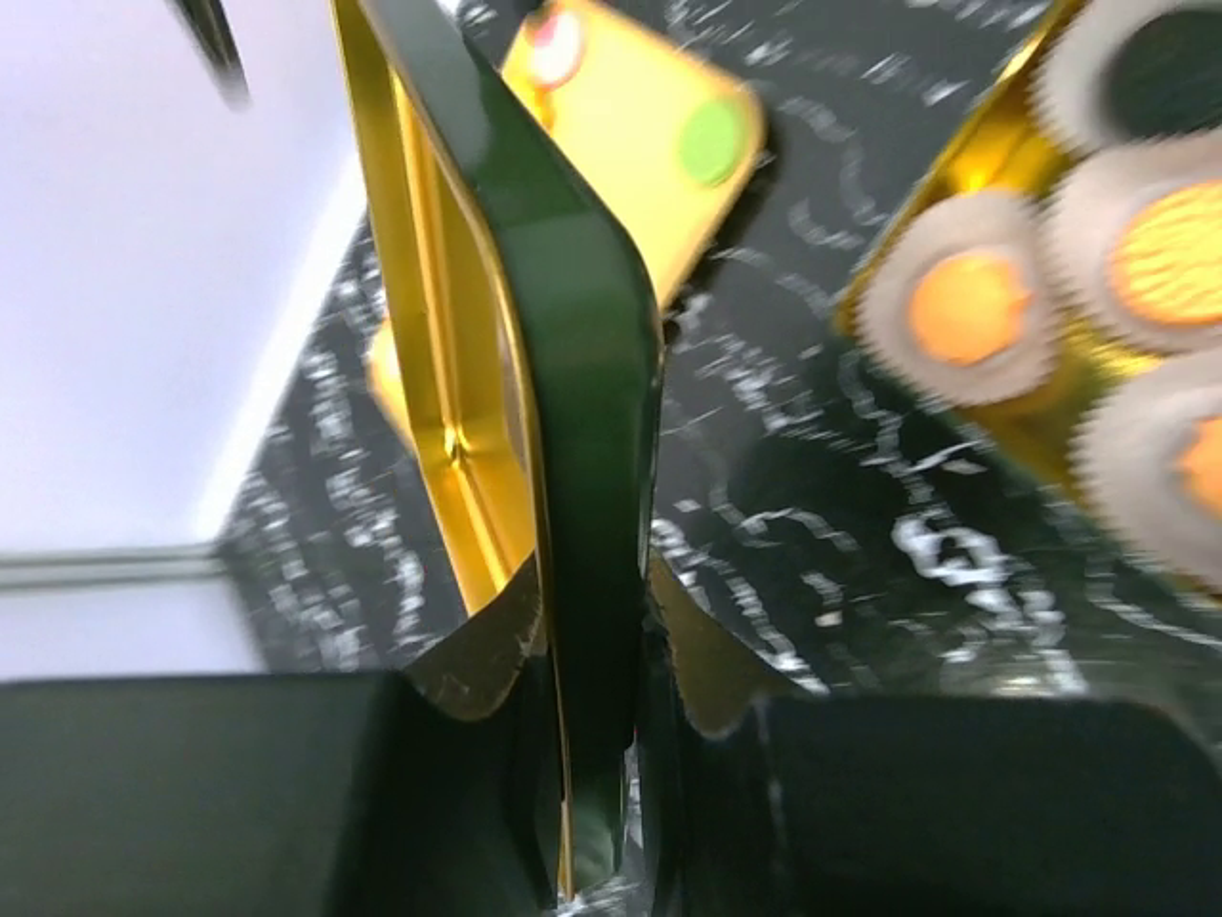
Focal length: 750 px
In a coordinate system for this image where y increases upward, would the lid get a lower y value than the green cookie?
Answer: yes
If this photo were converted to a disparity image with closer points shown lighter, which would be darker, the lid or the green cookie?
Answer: the green cookie
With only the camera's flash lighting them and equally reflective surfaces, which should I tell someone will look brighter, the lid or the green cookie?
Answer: the lid
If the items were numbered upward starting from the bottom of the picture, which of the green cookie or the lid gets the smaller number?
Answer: the lid
